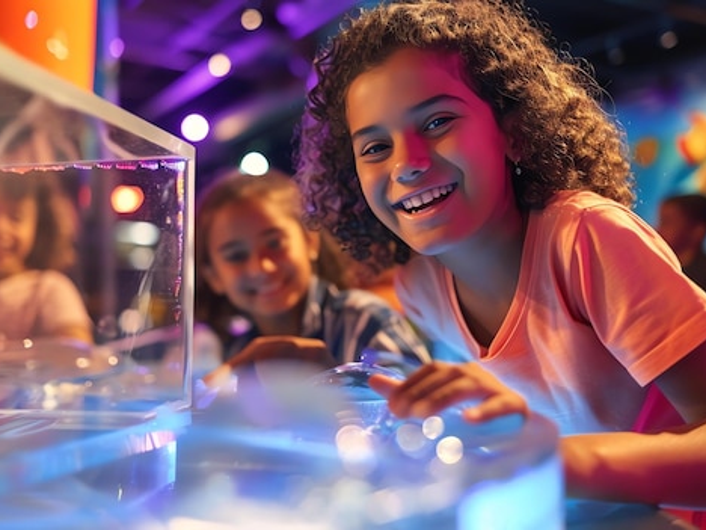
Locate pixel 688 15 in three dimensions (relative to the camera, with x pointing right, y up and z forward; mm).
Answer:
(1485, 1101, 3460)

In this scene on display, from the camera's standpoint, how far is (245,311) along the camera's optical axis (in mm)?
1664

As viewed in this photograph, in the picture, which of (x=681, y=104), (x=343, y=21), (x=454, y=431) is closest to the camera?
(x=454, y=431)

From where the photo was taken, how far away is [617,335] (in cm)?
64

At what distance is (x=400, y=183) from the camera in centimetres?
74

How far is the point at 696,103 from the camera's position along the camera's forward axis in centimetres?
374

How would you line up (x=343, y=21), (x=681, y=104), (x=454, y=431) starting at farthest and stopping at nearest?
1. (x=681, y=104)
2. (x=343, y=21)
3. (x=454, y=431)

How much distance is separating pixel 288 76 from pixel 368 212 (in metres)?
3.17

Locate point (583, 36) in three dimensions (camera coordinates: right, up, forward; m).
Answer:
(1.09, 1.08, 3.71)

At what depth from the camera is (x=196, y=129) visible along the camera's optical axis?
411 cm

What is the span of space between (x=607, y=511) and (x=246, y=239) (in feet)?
3.68

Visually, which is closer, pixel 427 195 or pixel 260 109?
pixel 427 195

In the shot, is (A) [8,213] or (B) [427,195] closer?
(B) [427,195]

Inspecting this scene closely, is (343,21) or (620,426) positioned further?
(343,21)

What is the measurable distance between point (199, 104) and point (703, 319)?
12.8 feet

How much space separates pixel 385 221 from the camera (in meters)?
0.80

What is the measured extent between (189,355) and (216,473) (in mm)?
338

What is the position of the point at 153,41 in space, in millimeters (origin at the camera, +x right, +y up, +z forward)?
(-981, 1096, 3834)

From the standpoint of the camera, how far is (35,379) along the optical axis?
87 centimetres

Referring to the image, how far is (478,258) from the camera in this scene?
81 cm

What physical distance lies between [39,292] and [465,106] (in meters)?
0.77

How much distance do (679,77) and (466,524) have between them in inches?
153

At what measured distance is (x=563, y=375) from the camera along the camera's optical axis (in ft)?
2.37
